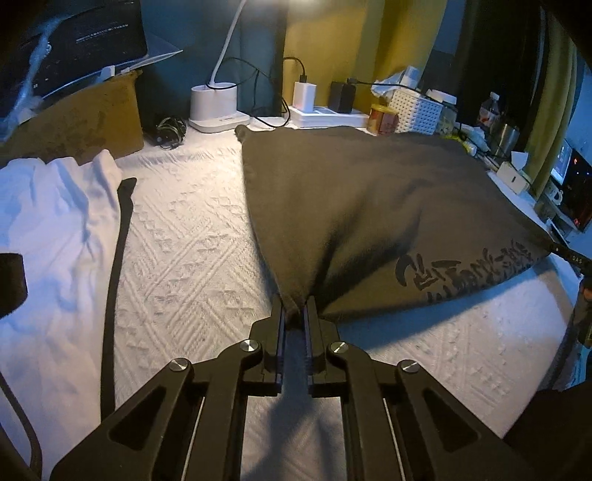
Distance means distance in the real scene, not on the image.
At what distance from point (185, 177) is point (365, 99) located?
438 millimetres

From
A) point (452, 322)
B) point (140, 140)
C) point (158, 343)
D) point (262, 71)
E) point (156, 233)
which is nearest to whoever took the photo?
point (158, 343)

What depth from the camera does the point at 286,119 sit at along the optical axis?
0.404 metres

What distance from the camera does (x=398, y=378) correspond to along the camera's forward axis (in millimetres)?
61

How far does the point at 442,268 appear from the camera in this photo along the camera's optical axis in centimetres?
17.5

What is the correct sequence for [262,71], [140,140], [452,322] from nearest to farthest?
[452,322] → [140,140] → [262,71]

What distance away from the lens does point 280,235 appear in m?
0.164

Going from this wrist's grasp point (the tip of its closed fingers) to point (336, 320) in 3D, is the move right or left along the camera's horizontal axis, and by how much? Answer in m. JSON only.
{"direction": "right", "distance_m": 0.027}

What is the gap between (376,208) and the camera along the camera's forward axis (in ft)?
0.696

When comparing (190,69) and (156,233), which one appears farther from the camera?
(190,69)

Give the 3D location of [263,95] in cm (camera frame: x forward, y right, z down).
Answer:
(38.8, -6.1, -30.3)

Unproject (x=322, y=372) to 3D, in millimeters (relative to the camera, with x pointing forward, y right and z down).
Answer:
(70, 10, 44)

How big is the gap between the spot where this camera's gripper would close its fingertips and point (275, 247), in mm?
43

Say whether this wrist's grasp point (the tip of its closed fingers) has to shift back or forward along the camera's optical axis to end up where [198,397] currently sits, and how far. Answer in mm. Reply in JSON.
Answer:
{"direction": "back", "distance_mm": 70}

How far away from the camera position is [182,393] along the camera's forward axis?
5.3 cm

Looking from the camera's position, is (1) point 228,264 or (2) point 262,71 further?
(2) point 262,71

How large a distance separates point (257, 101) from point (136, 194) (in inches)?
12.53

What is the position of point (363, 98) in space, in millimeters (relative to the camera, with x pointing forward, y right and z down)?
(431, 162, -341)

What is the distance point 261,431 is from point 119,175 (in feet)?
0.889

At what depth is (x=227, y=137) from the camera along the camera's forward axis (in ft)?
1.049

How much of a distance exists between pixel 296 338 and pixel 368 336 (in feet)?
0.163

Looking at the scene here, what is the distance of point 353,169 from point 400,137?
218 mm

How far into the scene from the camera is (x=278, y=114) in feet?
1.374

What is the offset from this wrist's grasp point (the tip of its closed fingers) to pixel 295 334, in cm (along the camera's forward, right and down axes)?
(0.3, 0.2, 2.0)

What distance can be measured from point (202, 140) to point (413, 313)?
0.355 m

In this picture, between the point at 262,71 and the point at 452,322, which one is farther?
the point at 262,71

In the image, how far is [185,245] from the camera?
17.2 centimetres
